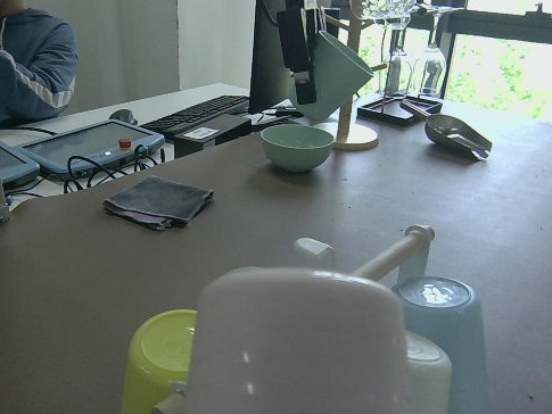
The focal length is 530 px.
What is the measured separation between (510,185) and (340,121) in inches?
13.78

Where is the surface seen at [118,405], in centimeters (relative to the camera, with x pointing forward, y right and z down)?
(44.5, -13.4, 17.0)

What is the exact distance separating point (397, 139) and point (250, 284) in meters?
1.08

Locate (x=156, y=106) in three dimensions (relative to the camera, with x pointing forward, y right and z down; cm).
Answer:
(162.8, -37.0, -31.2)

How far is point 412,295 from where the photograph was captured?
1.130ft

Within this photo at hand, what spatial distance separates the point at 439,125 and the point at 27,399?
945 mm

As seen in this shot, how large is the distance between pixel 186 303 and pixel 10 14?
1.34 metres

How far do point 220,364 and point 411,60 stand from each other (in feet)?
4.25

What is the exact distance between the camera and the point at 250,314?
125mm

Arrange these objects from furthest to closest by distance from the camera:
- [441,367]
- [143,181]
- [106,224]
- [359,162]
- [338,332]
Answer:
[359,162] → [143,181] → [106,224] → [441,367] → [338,332]

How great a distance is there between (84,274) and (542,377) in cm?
49.8

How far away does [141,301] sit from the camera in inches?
22.78

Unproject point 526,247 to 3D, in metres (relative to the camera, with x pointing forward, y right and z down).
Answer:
(0.744, 0.344, 0.056)

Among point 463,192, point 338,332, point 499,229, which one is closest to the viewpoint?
point 338,332

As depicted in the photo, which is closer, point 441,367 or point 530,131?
point 441,367

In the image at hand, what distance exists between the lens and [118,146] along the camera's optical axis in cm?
120.6

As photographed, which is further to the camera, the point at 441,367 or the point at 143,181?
the point at 143,181

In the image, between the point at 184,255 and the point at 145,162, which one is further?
the point at 145,162

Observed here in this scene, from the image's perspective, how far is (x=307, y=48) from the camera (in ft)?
1.90

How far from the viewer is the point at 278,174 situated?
0.94 metres

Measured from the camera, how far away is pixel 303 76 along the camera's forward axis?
1.951 ft

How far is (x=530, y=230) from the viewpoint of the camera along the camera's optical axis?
31.18 inches

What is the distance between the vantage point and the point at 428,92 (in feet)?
4.54
